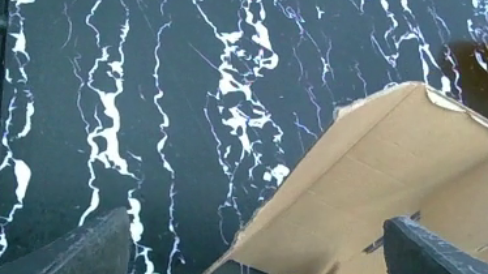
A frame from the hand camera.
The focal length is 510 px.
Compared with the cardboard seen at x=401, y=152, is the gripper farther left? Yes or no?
yes
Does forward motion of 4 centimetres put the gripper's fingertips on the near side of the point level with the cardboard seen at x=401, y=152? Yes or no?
yes
